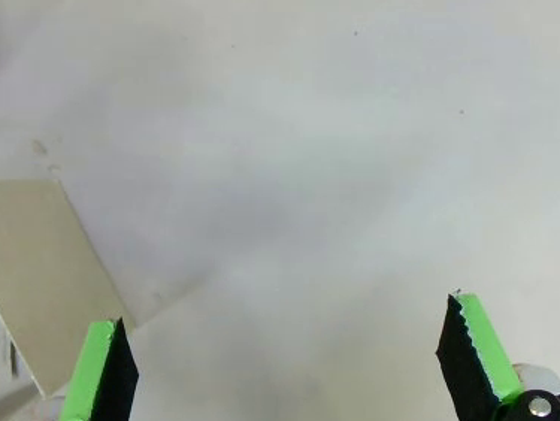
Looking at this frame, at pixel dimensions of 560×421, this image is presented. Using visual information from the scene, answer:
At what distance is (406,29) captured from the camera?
0.235 m

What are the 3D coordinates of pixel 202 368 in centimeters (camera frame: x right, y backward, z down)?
(-3.6, -24.3, 7.3)

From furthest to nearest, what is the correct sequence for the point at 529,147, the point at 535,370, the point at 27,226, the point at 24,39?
the point at 24,39 → the point at 529,147 → the point at 27,226 → the point at 535,370

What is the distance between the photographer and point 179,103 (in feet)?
0.803

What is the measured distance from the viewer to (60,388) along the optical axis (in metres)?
0.179

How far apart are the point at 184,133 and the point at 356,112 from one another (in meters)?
0.079

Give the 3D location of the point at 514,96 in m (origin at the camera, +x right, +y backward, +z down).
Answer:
(0.108, -0.230, -0.051)

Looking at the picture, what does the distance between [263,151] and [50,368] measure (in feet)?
0.427

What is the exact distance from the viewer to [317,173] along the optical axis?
0.239 m

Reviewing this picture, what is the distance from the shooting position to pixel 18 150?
253 mm

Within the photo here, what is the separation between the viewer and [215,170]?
9.57 inches

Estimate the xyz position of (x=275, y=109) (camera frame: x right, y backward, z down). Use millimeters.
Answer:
(-2, -241, -45)

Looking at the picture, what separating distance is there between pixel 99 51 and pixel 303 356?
175 millimetres

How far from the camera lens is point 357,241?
0.237 metres

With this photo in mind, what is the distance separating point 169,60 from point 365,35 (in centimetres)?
9.2

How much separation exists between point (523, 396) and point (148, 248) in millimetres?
189

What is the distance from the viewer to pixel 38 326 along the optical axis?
170 millimetres

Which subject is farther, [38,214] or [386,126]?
[386,126]

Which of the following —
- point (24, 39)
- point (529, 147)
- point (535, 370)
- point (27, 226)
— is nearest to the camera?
point (535, 370)

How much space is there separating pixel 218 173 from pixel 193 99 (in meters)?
0.037

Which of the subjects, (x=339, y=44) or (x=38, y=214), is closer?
(x=38, y=214)

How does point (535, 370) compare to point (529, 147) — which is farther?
point (529, 147)

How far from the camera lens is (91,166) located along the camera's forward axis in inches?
9.80
